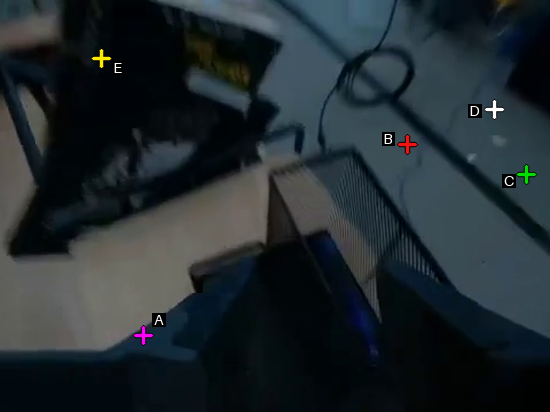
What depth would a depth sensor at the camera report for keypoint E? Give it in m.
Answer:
Close to 0.23 m.
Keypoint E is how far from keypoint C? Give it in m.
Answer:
That's roughly 1.59 m.
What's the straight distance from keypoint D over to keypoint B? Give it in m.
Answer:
They're about 0.48 m apart.
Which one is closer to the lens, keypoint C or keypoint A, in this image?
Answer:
Keypoint A sits closer.
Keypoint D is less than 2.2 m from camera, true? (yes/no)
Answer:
yes
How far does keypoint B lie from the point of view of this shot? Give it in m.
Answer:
Roughly 1.46 m from the viewpoint.
